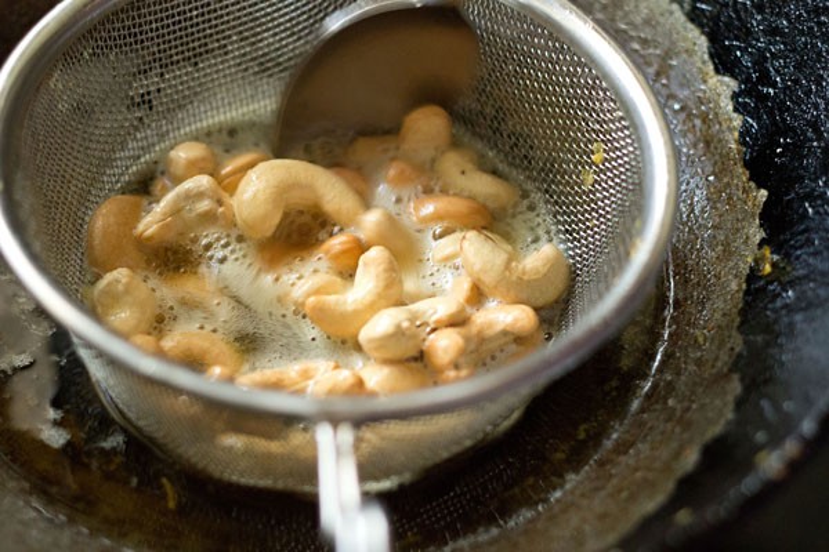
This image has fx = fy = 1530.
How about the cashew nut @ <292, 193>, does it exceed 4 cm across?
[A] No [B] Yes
A
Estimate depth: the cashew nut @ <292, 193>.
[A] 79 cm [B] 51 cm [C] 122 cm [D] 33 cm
D
